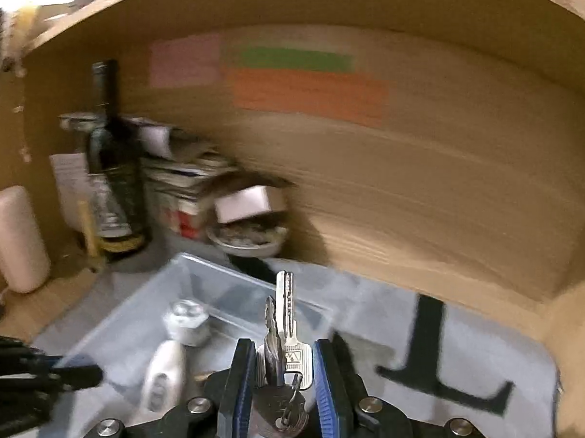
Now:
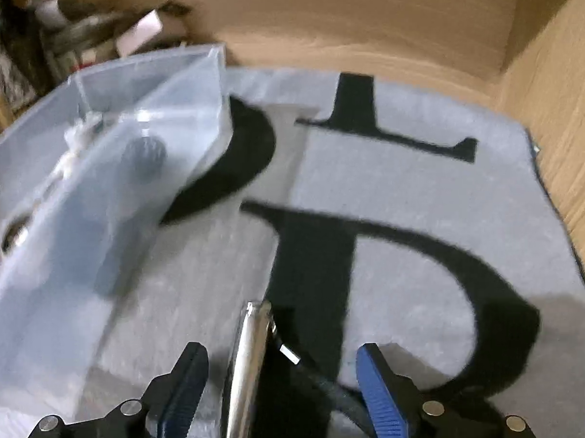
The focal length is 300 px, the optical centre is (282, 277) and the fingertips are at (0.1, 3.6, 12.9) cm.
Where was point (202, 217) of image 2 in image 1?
out of view
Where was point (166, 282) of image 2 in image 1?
out of view
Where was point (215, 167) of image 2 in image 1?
[311, 421]
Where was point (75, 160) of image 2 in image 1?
[178, 357]
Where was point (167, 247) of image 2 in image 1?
out of view
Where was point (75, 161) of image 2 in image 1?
[178, 359]
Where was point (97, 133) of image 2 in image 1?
[201, 332]
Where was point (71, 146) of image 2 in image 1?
[171, 331]
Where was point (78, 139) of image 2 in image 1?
[180, 332]
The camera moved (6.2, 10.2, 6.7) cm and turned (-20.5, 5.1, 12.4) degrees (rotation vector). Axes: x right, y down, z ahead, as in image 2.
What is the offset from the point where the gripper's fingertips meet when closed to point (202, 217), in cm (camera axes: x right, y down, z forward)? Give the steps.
Same point in image 1: out of view, so can't triangulate
Depth by eye ≈ 17.4 cm
Right of the camera ≈ -4.8 cm
Down from the camera ≈ -3.6 cm
From the fingertips = (right, down, depth) - fingertips = (-4.8, -3.6, 17.4) - (0.1, 3.6, 12.9) = (-4.9, -7.2, 4.5) cm
If I closed now, would that point be between the fingertips? no
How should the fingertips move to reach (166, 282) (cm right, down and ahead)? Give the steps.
Same point in image 1: out of view, so can't triangulate
Depth by eye ≈ 14.8 cm
Right of the camera ≈ -6.1 cm
Down from the camera ≈ 0.3 cm
From the fingertips = (right, down, depth) - fingertips = (-6.1, 0.3, 14.8) - (0.1, 3.6, 12.9) = (-6.2, -3.3, 1.9) cm
If I closed now, would that point be between the fingertips? no
